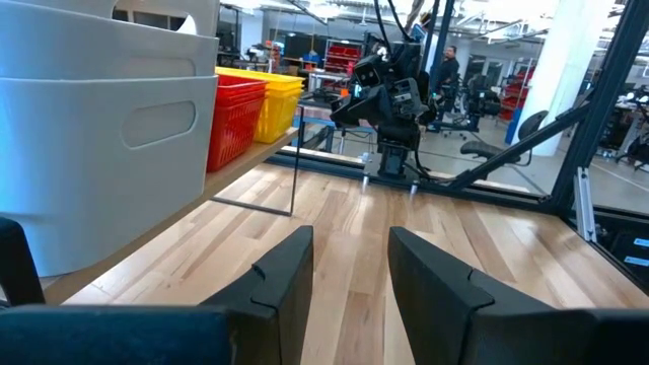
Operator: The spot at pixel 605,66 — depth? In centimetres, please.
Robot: 60.2
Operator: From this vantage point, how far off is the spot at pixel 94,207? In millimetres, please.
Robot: 141
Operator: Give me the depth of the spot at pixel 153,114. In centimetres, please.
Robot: 16.1
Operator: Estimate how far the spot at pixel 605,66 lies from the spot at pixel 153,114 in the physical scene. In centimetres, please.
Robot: 77.0
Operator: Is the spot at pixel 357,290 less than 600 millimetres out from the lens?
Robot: Yes
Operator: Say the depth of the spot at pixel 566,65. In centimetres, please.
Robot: 322.2
